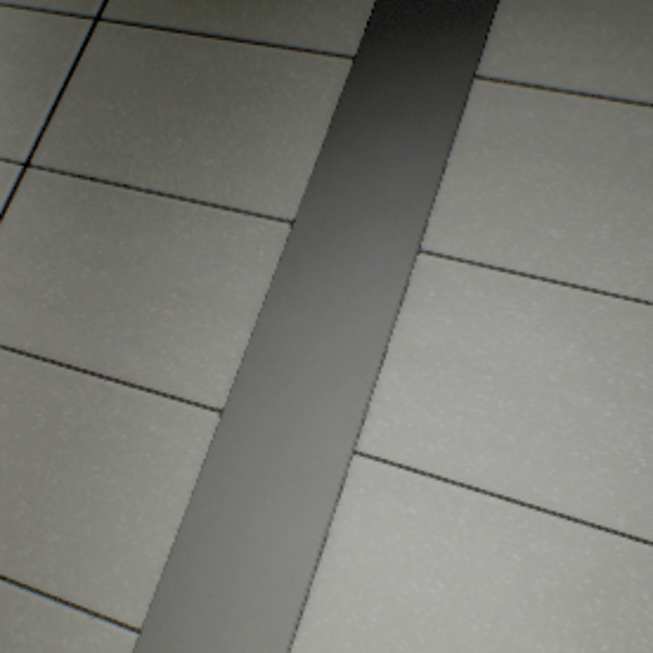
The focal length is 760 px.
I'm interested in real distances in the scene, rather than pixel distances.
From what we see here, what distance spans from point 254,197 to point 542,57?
777mm

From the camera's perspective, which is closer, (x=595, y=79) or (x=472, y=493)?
(x=472, y=493)

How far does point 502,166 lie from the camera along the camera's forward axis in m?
1.80

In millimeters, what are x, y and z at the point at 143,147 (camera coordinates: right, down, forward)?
(-482, -459, 1961)

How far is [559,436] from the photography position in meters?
1.56

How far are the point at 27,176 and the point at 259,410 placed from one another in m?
0.93

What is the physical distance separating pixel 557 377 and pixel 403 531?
0.45 m

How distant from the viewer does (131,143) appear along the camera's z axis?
1971 mm

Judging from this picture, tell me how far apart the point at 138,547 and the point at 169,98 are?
3.80 ft

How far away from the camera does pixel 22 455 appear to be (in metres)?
1.69

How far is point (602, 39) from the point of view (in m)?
1.90

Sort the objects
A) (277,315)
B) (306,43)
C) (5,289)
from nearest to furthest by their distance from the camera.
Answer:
(277,315)
(5,289)
(306,43)

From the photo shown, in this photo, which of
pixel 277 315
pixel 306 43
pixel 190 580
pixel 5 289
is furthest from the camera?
pixel 306 43

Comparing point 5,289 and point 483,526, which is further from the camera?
point 5,289

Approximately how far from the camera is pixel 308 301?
1.71m

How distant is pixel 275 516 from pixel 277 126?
0.98 metres

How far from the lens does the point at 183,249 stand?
1.83 m

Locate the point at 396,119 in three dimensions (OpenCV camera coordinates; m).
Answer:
(0.16, -0.49, 1.85)

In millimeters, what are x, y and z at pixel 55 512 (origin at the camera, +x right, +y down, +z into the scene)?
(-604, 413, 1627)

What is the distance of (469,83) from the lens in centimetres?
187

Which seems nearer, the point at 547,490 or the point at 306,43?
the point at 547,490

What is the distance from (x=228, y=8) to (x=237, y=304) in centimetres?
88

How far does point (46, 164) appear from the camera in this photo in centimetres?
198
